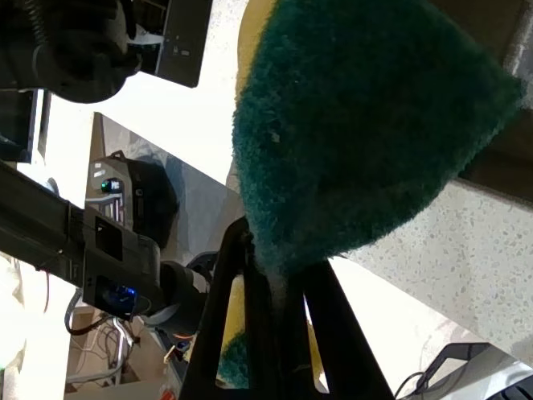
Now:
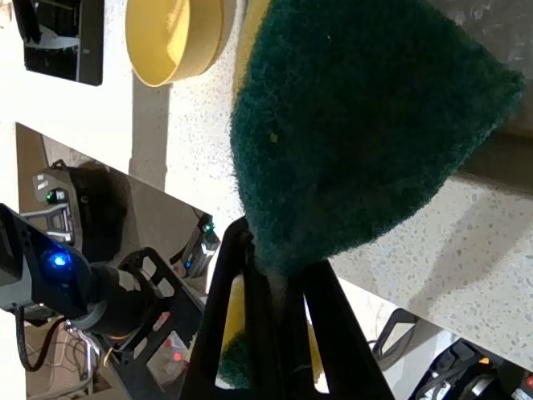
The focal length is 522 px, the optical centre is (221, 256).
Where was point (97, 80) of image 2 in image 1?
[193, 82]
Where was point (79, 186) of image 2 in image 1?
[136, 178]
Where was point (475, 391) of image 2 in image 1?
out of view
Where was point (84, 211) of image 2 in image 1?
[138, 203]
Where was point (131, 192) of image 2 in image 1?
[185, 190]
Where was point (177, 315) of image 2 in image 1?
hidden
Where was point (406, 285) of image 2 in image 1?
[512, 329]
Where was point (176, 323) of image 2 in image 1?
hidden
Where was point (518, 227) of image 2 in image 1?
out of view
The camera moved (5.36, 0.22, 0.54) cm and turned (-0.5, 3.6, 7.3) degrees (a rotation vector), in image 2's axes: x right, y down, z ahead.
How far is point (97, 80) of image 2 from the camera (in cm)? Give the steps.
Same point in image 1: (193, 82)
Lens distortion: small
Corrected for the turn = (193, 82) rotated by (0.5, -3.6, -7.3) degrees = (137, 83)
Shift in x = 137 - 97 = 40 px
Pixels from centre = 137 - 221 = -84 px
Depth = (focal length * move right - pixels from centre * move ahead) / shift = (522 * 5.36 - (-84) * 0.54) / 40 = (2797.92 - (-45.36)) / 40 = 2843.28 / 40 = 71.1 cm
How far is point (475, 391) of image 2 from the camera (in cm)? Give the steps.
Same point in image 1: out of view, so can't triangulate
Depth ≈ 100.5 cm
